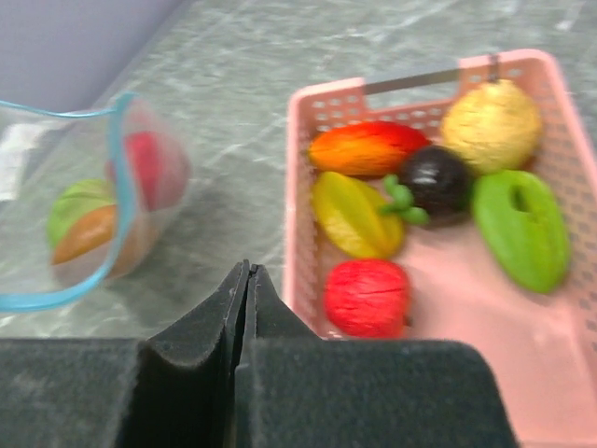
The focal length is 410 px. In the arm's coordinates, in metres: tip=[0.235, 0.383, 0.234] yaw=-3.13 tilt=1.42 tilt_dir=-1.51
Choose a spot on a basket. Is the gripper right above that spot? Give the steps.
Basket: pixel (563, 344)
Spot straight below the gripper: (344, 376)
Gap right in the image: about 0.159 m
Gap up in the image: about 0.014 m
Image right, in the arm's axes = (cos(yaw), sin(yaw)) = (cos(-3.13), sin(-3.13)) = (-1.000, -0.012)
Image up, in the arm's axes = (-sin(yaw), cos(yaw)) = (0.012, -1.000)
Move = gap right * image right + gap up * image up = 0.159 * (-1.000, -0.012) + 0.014 * (0.012, -1.000) = (-0.159, -0.016) m
New position = tip + move = (0.235, 0.383) + (-0.159, -0.016) = (0.076, 0.367) m
Length of the move = sqrt((-0.159)^2 + (-0.016)^2) = 0.160 m
Lined up (within 0.02 m)? 0.160 >= 0.02, so no
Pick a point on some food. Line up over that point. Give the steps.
Food: pixel (366, 148)
Spot straight below the gripper: (344, 376)
Gap right in the image: about 0.045 m
Gap up in the image: about 0.178 m
Image right, in the arm's axes = (cos(yaw), sin(yaw)) = (cos(-3.13), sin(-3.13)) = (-1.000, -0.012)
Image up, in the arm's axes = (-sin(yaw), cos(yaw)) = (0.012, -1.000)
Move = gap right * image right + gap up * image up = 0.045 * (-1.000, -0.012) + 0.178 * (0.012, -1.000) = (-0.043, -0.179) m
New position = tip + move = (0.235, 0.383) + (-0.043, -0.179) = (0.192, 0.204) m
Length of the move = sqrt((-0.043)^2 + (-0.179)^2) = 0.184 m
Lined up before the move (within 0.02 m)? 0.184 >= 0.02, so no
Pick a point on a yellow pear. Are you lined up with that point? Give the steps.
Yellow pear: pixel (492, 123)
Spot straight below the gripper: (344, 376)
Gap right in the image: about 0.141 m
Gap up in the image: about 0.163 m
Image right, in the arm's axes = (cos(yaw), sin(yaw)) = (cos(-3.13), sin(-3.13)) = (-1.000, -0.012)
Image up, in the arm's axes = (-sin(yaw), cos(yaw)) = (0.012, -1.000)
Move = gap right * image right + gap up * image up = 0.141 * (-1.000, -0.012) + 0.163 * (0.012, -1.000) = (-0.139, -0.165) m
New position = tip + move = (0.235, 0.383) + (-0.139, -0.165) = (0.096, 0.218) m
Length of the move = sqrt((-0.139)^2 + (-0.165)^2) = 0.216 m
Lined up (within 0.02 m)? 0.216 >= 0.02, so no
